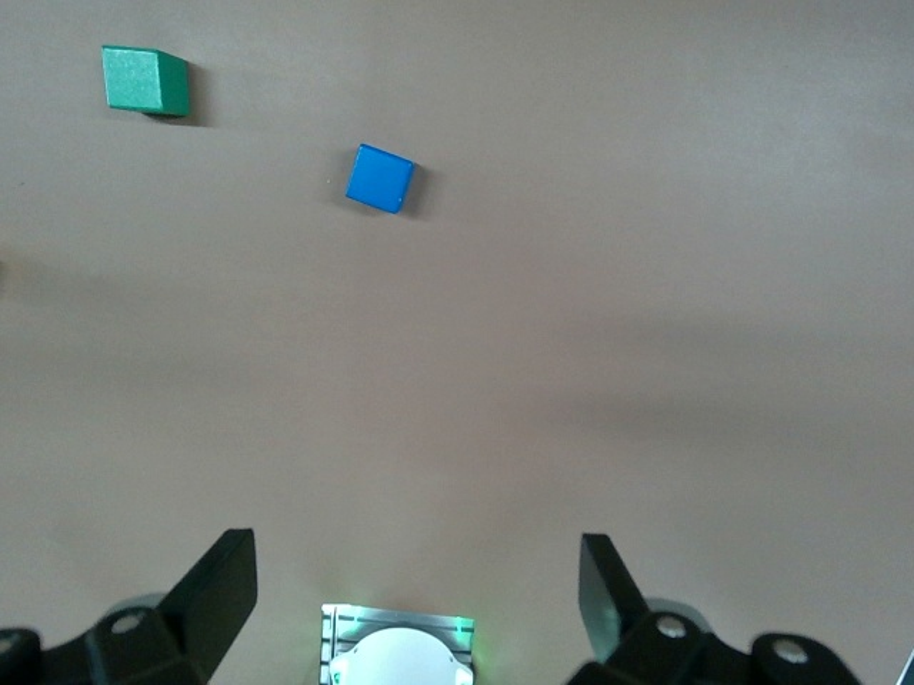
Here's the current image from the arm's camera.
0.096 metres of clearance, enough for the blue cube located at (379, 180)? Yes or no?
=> Yes.
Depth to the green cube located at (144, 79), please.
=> About 47.3 centimetres.
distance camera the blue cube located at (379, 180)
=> About 49.8 centimetres.
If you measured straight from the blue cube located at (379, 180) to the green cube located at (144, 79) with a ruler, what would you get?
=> About 21.7 centimetres.
